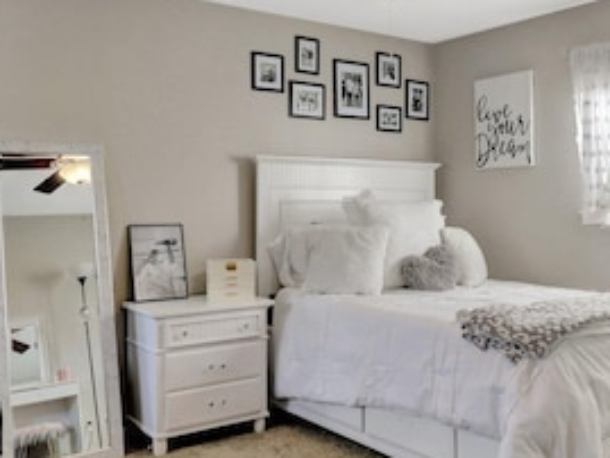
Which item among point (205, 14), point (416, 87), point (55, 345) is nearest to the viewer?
point (55, 345)

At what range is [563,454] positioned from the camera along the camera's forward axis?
2475mm

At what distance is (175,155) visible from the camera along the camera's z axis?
3.97 m

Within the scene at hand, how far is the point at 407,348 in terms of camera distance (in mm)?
3075

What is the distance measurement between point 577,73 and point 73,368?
10.9 ft

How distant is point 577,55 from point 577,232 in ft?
3.56

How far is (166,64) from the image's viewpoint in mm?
3914

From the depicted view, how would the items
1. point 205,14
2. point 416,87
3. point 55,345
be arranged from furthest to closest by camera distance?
point 416,87 → point 205,14 → point 55,345

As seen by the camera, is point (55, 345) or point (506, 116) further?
point (506, 116)

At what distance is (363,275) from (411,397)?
34.0 inches

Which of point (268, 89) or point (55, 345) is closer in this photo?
point (55, 345)

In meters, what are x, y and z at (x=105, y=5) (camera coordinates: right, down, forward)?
(-1.10, -1.23, 3.71)

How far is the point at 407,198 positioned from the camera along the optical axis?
485 cm

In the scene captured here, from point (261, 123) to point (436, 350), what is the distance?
1.99 m

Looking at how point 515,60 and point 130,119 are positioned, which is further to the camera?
point 515,60

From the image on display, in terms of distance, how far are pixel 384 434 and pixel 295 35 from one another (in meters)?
2.54

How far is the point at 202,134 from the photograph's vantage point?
13.3ft

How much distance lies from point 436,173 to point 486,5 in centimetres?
139

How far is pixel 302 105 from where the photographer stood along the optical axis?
444 centimetres

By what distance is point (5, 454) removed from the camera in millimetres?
3170

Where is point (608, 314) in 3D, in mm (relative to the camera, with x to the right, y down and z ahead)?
(1227, 340, 2747)

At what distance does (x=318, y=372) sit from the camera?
3578mm

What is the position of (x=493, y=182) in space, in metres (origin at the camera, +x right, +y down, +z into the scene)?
(1.32, -0.33, 4.73)
